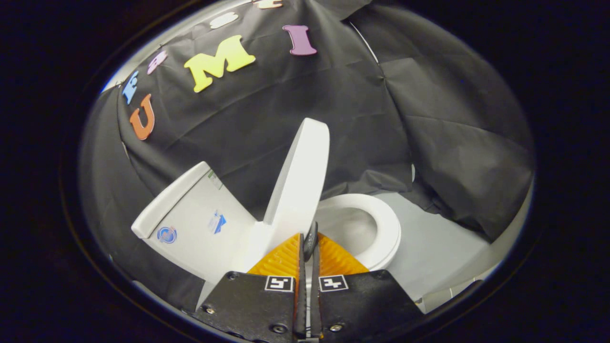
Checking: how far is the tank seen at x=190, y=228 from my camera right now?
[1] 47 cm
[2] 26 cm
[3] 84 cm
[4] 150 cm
2
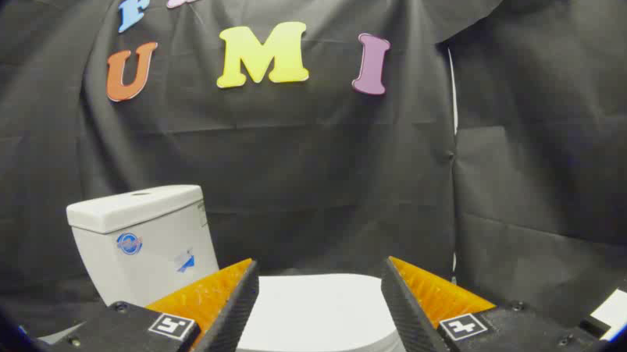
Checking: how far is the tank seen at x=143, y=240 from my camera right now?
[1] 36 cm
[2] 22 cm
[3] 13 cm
1
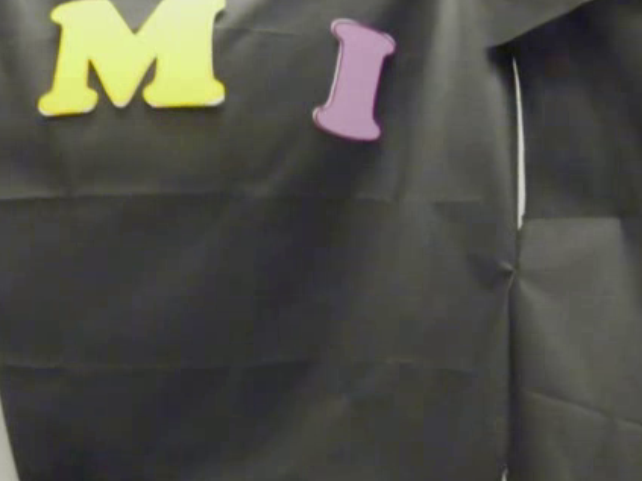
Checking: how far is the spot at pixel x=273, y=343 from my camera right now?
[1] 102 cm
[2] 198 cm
1
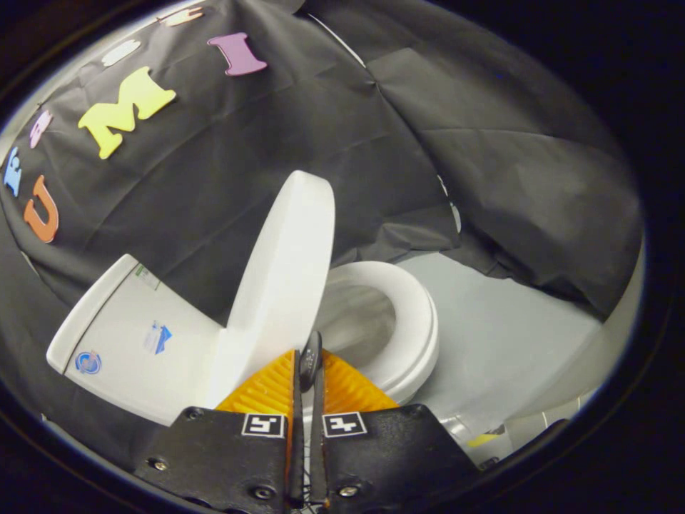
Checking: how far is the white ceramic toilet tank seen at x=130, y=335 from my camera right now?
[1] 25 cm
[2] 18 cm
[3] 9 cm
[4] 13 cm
1
